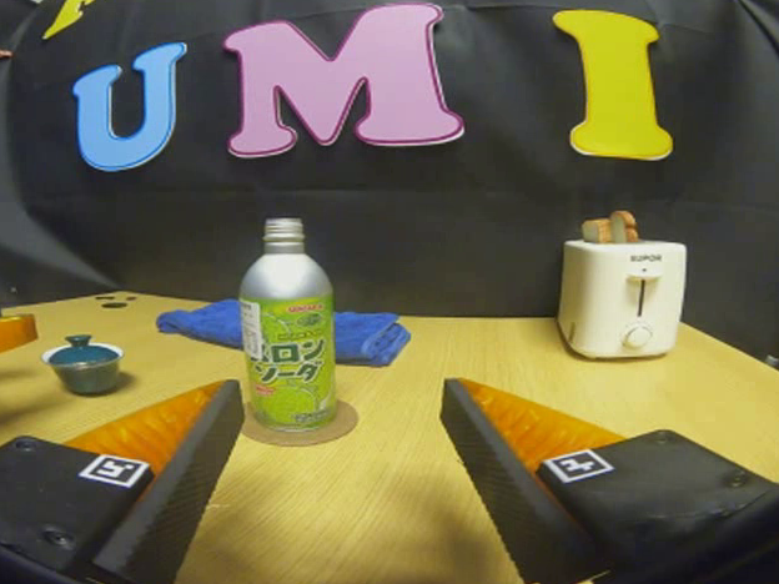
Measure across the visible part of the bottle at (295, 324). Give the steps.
Actual size: about 5.8 cm
Edges: (242, 326), (332, 323)
Size in pixels = sqrt((332 - 242)^2 + (326 - 323)^2) = 90 px
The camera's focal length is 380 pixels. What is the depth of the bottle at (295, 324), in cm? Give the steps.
Depth = focal length * actual size / size in pixels = 380 * 5.8 / 90 = 24.5 cm
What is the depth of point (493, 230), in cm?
48.2
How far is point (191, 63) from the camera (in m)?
0.520
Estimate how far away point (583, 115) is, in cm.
39.4
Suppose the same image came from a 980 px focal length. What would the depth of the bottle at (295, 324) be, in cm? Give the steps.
Depth = focal length * actual size / size in pixels = 980 * 5.8 / 90 = 63.2 cm
